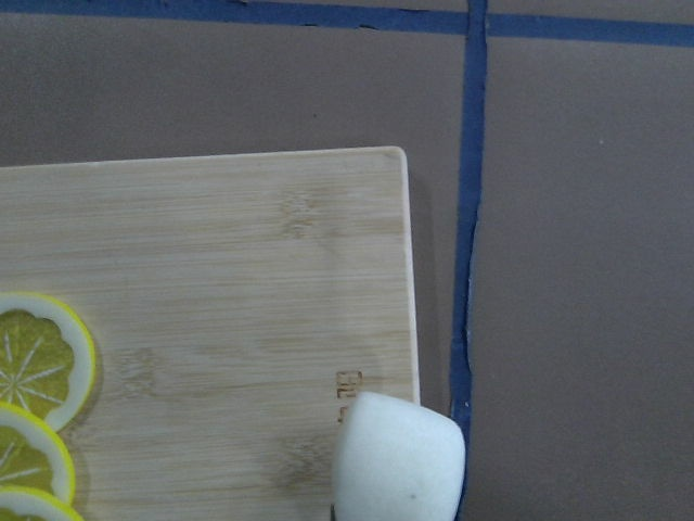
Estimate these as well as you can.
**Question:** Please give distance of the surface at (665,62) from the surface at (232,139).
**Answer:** 18.7 centimetres

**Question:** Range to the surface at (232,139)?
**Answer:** 21.0 centimetres

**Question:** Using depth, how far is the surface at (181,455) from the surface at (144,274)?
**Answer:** 7.0 centimetres

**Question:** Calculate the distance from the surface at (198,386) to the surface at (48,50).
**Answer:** 15.5 centimetres

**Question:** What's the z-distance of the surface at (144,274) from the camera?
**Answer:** 19.5 centimetres

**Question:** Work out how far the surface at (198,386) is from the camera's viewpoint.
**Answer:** 19.2 centimetres

